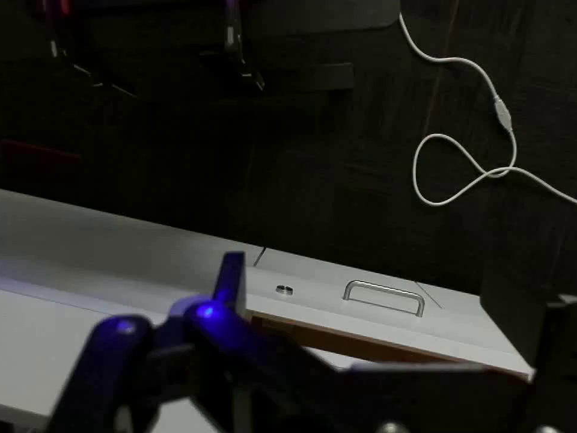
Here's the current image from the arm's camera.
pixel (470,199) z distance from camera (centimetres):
133.4
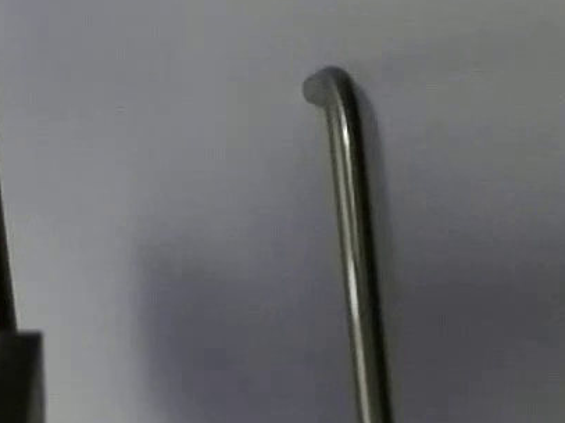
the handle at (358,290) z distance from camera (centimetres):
24.0
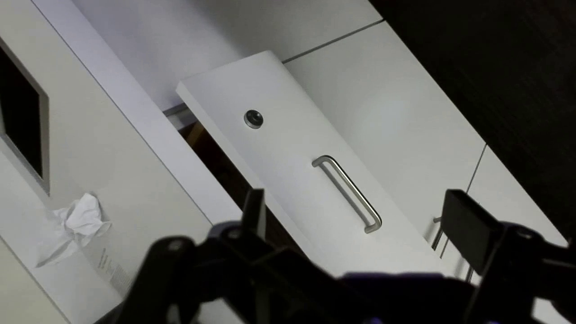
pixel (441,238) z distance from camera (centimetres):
61.0
